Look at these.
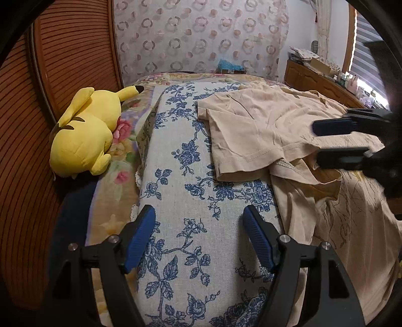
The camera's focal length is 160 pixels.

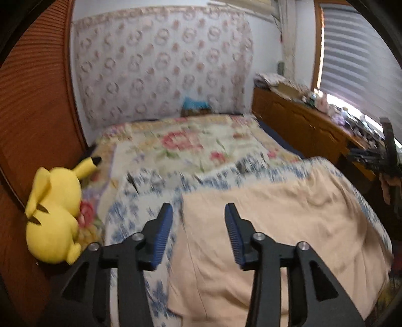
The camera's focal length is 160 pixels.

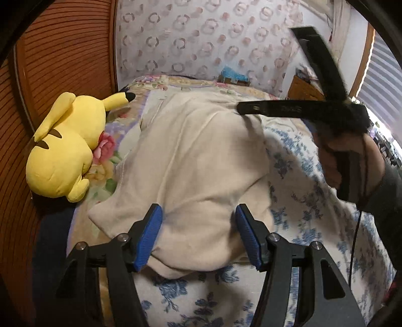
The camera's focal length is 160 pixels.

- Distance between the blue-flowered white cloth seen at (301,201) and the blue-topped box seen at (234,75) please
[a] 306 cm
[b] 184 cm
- b
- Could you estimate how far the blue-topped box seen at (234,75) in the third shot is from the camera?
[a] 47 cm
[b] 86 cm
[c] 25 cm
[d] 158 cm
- d
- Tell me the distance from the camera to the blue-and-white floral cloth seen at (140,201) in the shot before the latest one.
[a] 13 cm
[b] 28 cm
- b
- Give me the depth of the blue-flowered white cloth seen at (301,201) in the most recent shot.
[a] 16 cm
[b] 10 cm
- a
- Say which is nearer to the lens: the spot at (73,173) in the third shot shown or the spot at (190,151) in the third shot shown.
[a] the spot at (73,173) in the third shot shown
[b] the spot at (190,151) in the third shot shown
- b
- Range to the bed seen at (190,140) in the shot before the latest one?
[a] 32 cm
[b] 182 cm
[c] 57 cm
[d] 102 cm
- d
